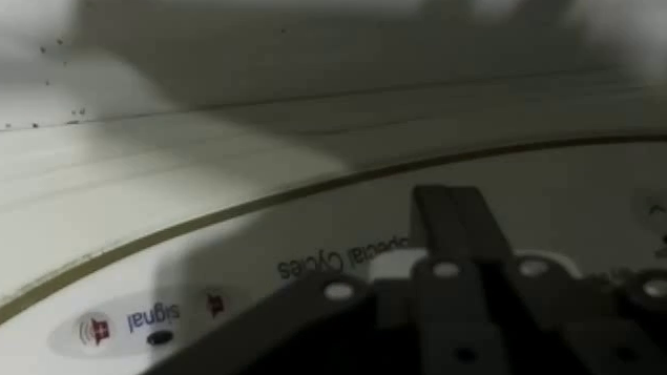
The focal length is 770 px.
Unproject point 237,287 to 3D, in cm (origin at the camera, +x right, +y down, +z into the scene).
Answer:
(-2.5, 2.6, 20.1)

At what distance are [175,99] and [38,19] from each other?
1.78 inches

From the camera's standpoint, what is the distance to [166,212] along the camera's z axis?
204mm

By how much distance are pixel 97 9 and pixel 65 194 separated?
4.8 centimetres

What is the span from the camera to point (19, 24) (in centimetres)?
17.5

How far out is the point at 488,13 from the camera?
0.242 m

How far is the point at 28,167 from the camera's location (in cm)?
19.4

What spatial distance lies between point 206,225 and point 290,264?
0.025 m

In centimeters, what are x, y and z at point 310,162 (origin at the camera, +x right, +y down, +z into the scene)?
(-0.7, -0.7, 22.5)

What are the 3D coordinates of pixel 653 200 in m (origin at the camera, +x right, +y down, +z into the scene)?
(0.110, 0.004, 0.269)

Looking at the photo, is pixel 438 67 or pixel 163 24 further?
pixel 438 67

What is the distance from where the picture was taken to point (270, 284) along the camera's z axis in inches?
8.06

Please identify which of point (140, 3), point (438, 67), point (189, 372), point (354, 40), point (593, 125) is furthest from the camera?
point (593, 125)

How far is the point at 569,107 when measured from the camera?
274 mm

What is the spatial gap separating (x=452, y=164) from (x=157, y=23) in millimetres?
103

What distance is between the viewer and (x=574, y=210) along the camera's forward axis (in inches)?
10.01

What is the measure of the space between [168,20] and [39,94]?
37 mm

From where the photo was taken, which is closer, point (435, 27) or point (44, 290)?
point (44, 290)

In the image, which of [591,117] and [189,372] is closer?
[189,372]

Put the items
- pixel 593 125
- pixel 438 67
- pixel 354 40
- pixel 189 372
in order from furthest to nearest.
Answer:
1. pixel 593 125
2. pixel 438 67
3. pixel 354 40
4. pixel 189 372

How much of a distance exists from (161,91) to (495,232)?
105 mm

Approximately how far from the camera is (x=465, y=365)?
0.318 ft

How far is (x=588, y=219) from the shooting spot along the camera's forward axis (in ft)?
0.838
